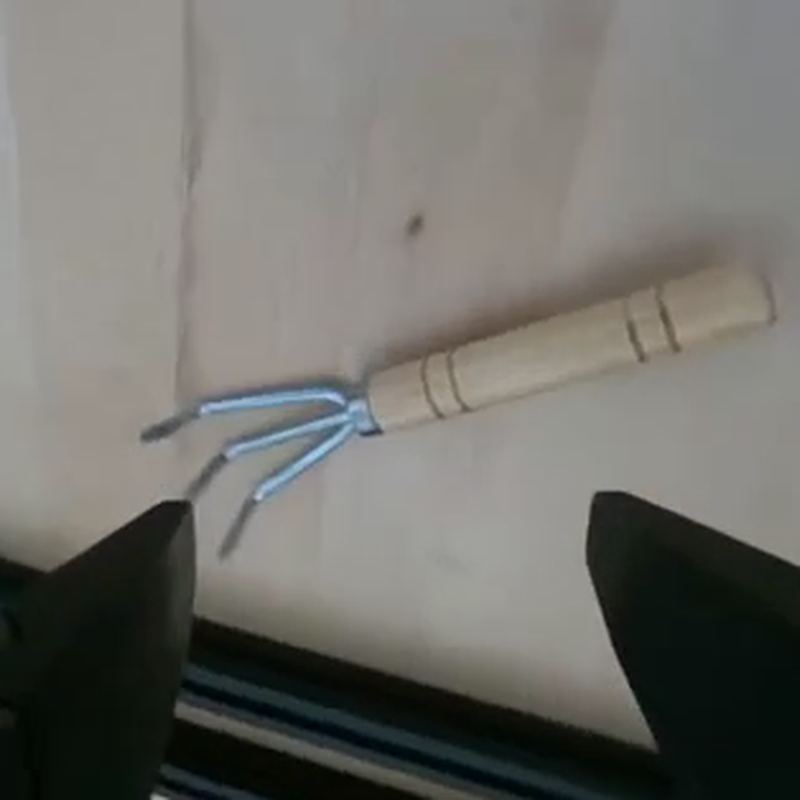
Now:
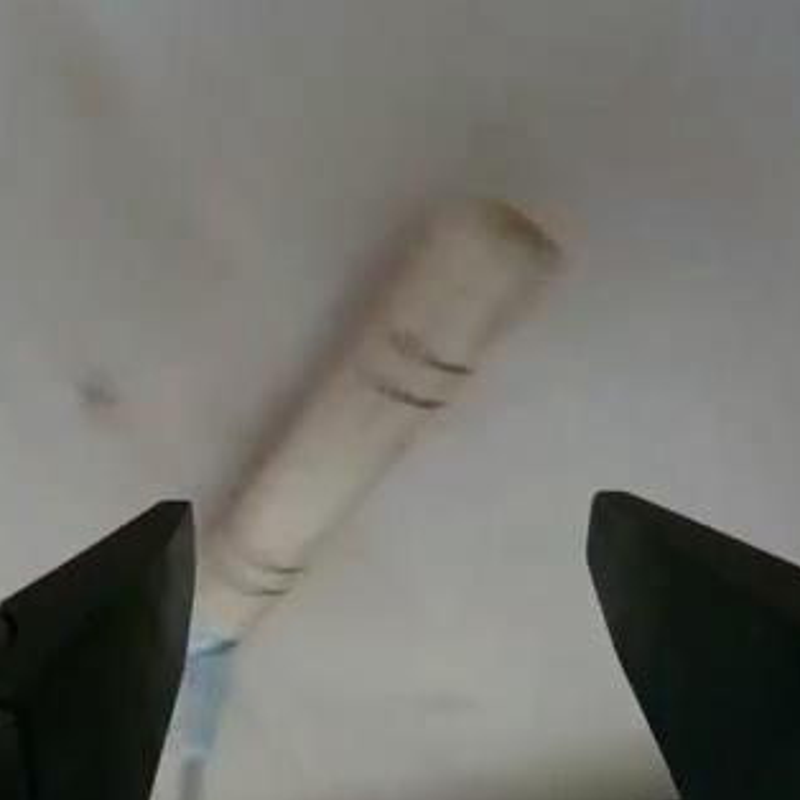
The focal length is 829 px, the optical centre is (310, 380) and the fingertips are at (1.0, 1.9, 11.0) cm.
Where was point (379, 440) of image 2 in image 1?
[600, 358]
